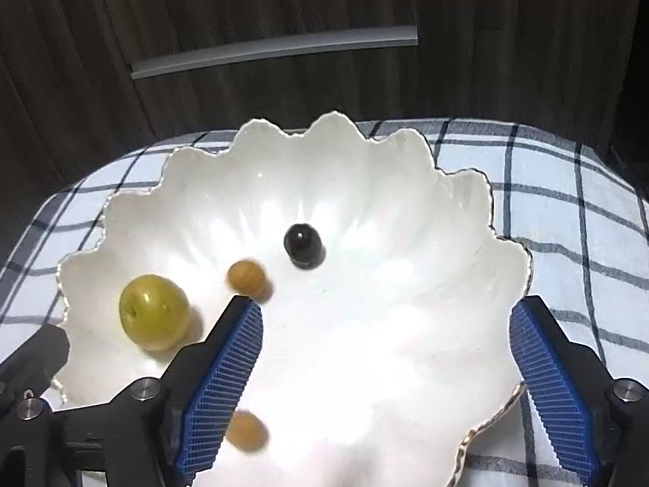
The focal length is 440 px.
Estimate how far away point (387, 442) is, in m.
0.197
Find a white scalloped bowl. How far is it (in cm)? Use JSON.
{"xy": [465, 204], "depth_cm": 25.8}
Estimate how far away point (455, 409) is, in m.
0.187
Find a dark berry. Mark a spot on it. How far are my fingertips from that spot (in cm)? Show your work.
Where the fingertips would meet: at (389, 303), depth ~ 12.9 cm
Dark berry: at (303, 244), depth ~ 28.5 cm
Forward = object depth - fingertip depth = 28.5 - 12.9 = 15.6 cm
Right of the fingertips ~ -5.6 cm
Down from the fingertips ~ 0.4 cm
Straight-line distance = sqrt(forward**2 + right**2 + down**2) = sqrt(15.6**2 + (-5.6)**2 + 0.4**2) = 16.6 cm
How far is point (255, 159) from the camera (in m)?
0.320
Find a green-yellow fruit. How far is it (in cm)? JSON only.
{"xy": [155, 309], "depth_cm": 22.5}
